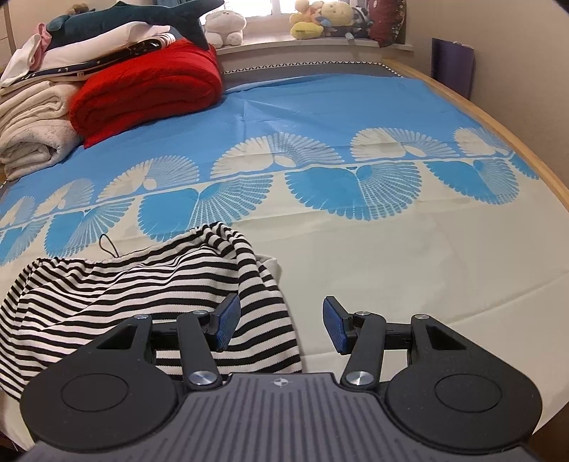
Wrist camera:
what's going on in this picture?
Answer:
a black gripper is held over a bed with a blue and cream patterned sheet, with a striped black and white garment lying on it and folded bedding and soft toys at the far end.
What distance is the bed at 408,269 from the camera at (millimetres)?
Answer:
334 mm.
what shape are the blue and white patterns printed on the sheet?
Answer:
scalloped fans, like half circles
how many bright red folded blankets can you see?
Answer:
there is one bright red folded blanket.
